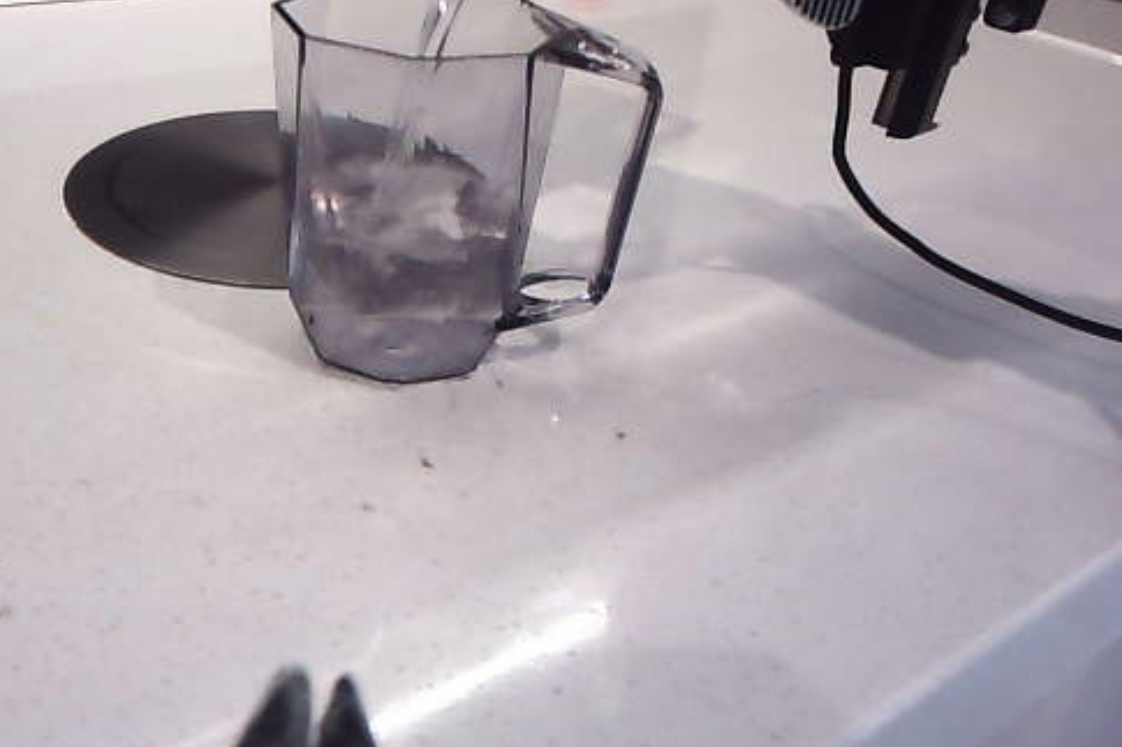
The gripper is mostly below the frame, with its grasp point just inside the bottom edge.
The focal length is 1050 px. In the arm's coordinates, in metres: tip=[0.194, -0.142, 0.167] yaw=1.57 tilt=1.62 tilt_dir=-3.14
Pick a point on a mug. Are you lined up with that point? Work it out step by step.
Mug: at (412, 200)
Spot straight below the gripper: below the picture
Error right in the picture ≈ 0.007 m
Error up in the picture ≈ 0.197 m
Picture right, in the arm's axes = (cos(yaw), sin(yaw)) = (cos(1.57), sin(1.57)) = (0.001, 1.000)
Picture up, in the arm's axes = (-sin(yaw), cos(yaw)) = (-1.000, 0.001)
Move = error right * picture right + error up * picture up = 0.007 * (0.001, 1.000) + 0.197 * (-1.000, 0.001) = (-0.197, 0.007) m
New position = tip + move = (0.194, -0.142) + (-0.197, 0.007) = (-0.003, -0.135) m
Length of the move = sqrt((-0.197)^2 + 0.007^2) = 0.197 m
Lined up (within 0.02 m)? 0.197 >= 0.02, so no
